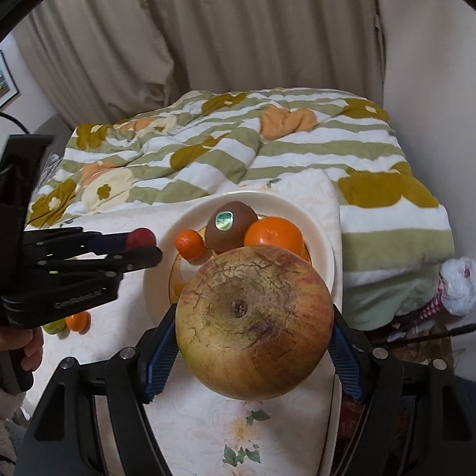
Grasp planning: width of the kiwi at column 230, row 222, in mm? 43 mm
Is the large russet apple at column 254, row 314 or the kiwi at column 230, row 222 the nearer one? The large russet apple
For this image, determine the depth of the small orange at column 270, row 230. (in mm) 211 mm
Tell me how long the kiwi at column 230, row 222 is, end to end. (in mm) 60 mm
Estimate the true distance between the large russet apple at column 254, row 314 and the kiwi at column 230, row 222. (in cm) 16.4 cm
